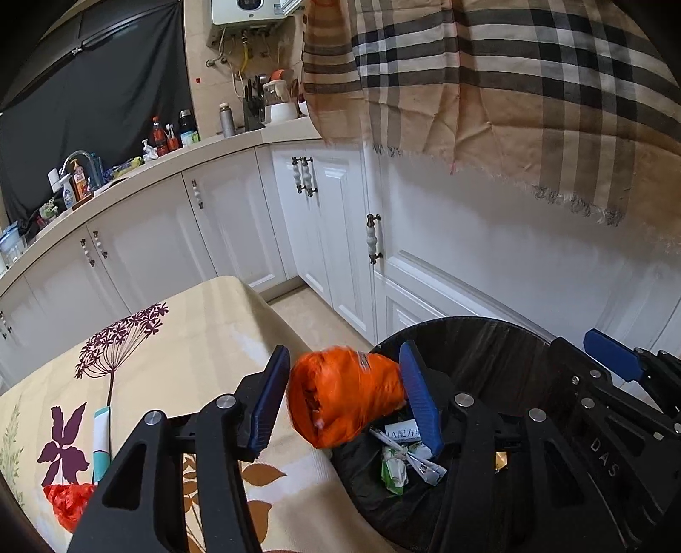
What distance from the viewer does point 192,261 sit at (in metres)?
0.92

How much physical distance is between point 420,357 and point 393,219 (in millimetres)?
442

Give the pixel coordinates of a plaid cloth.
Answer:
(510, 85)

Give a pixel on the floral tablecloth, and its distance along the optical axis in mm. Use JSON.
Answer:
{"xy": [191, 340], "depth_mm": 214}

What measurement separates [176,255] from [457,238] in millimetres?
968

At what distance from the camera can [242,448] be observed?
0.06 m

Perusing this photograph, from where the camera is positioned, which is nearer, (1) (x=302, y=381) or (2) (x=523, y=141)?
(1) (x=302, y=381)

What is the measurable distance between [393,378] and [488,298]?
35.0 centimetres

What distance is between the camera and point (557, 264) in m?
0.25

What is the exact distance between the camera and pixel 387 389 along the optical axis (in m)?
0.11

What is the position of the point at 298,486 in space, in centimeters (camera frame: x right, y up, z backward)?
(-2.6, -11.1, -11.2)

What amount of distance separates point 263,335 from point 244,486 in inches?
5.13

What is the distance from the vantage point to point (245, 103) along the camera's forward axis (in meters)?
1.02

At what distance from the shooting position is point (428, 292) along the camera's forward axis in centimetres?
50.6

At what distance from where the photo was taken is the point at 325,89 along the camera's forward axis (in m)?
0.35

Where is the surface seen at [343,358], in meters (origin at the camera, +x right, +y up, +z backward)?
(0.000, -0.031, -0.107)

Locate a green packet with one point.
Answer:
(393, 472)

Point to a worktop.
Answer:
(170, 157)

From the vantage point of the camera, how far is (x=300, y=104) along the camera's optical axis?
0.85m

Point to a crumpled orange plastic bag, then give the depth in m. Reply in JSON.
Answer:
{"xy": [344, 400], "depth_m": 0.097}

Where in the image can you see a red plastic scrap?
(64,501)

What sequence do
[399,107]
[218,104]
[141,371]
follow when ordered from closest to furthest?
[141,371], [399,107], [218,104]

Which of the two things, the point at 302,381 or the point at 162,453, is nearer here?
the point at 162,453
